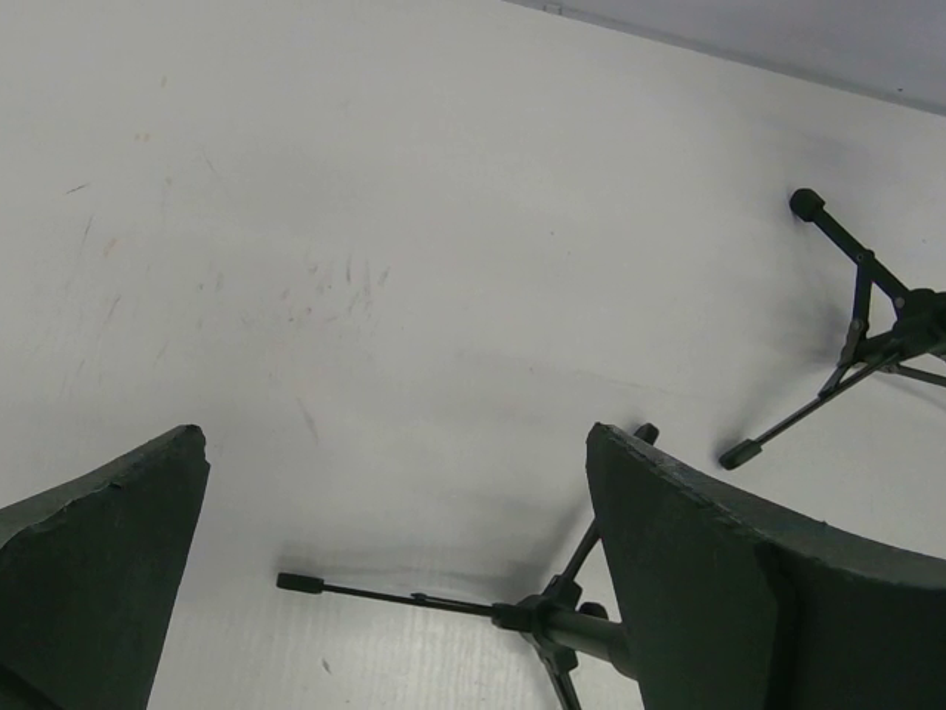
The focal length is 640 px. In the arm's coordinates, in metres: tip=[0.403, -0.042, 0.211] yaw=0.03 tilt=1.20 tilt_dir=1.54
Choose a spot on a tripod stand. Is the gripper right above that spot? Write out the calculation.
Tripod stand: at (939, 317)
Going straight down, the gripper lands at: (348, 516)
Offset right in the picture ≈ 0.293 m
Offset up in the picture ≈ 0.096 m
Picture right, in the arm's axes = (cos(yaw), sin(yaw)) = (cos(0.03), sin(0.03)) = (1.000, 0.030)
Picture up, in the arm's axes = (-sin(yaw), cos(yaw)) = (-0.030, 1.000)
Move = offset right * picture right + offset up * picture up = 0.293 * (1.000, 0.030) + 0.096 * (-0.030, 1.000) = (0.290, 0.105) m
Target = tip + move = (0.403, -0.042) + (0.290, 0.105) = (0.693, 0.063) m
Distance to move = sqrt(0.290^2 + 0.105^2) = 0.308 m
Lined up (within 0.02 m)? 0.308 >= 0.02, so no
